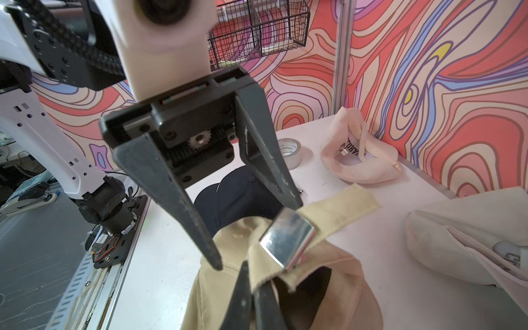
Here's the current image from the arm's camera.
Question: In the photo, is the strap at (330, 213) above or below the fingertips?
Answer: The strap at (330, 213) appears above the fingertips in the photo.

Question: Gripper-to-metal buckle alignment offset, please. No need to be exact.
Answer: Just 1 in to the right and 1 in up.

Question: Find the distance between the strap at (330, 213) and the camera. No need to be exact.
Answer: I'd estimate 3 in.

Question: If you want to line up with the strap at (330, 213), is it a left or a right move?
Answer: Right!

